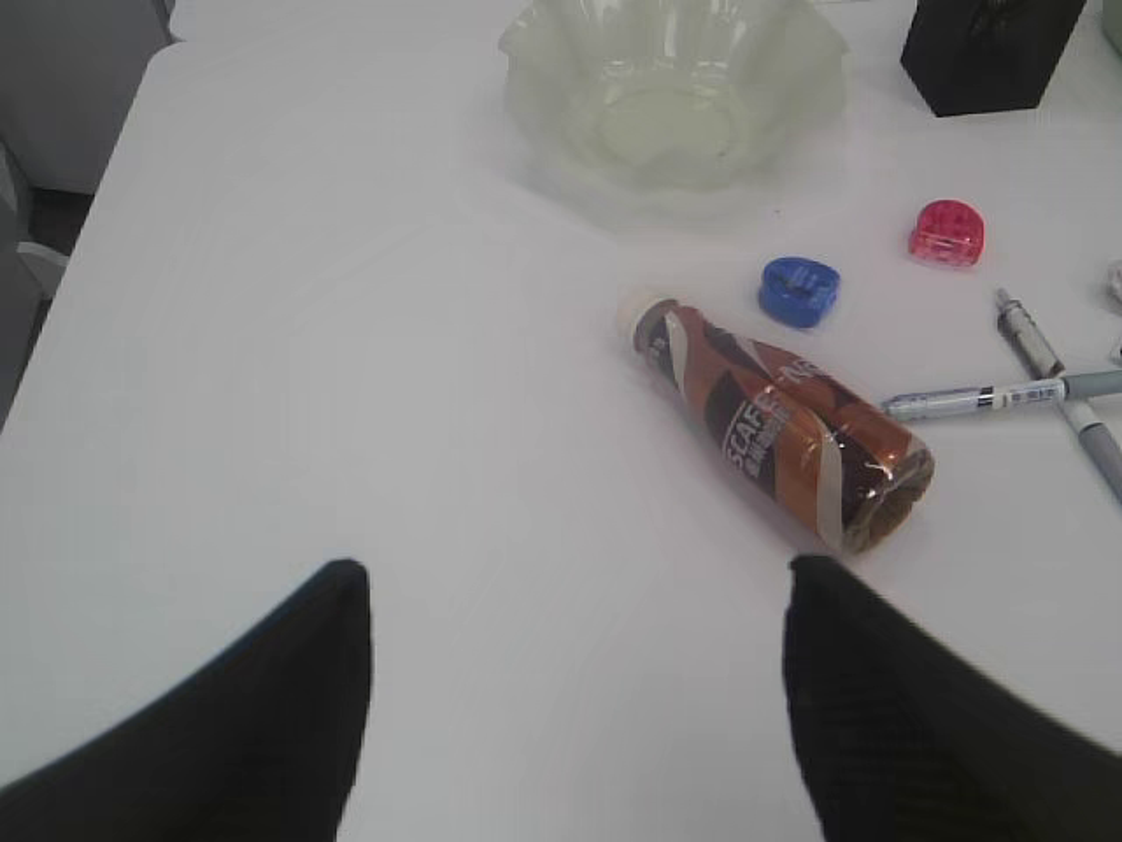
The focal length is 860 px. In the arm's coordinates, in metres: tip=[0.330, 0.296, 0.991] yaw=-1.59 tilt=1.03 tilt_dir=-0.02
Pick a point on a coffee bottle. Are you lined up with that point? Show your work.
Coffee bottle: at (779, 418)
Going straight down, the gripper lands: below the picture
Gap right in the picture ≈ 0.089 m
Gap up in the picture ≈ 0.168 m
Picture right, in the arm's axes = (cos(yaw), sin(yaw)) = (cos(-1.59), sin(-1.59)) = (-0.019, -1.000)
Picture up, in the arm's axes = (-sin(yaw), cos(yaw)) = (1.000, -0.019)
Move = gap right × picture right + gap up × picture up = 0.089 × (-0.019, -1.000) + 0.168 × (1.000, -0.019) = (0.166, -0.092) m
Goal = tip + move = (0.330, 0.296) + (0.166, -0.092) = (0.496, 0.204) m
Distance to move = √(0.166² + (-0.092)²) = 0.190 m
Lined up (within 0.02 m)? 0.190 ≥ 0.02, so no
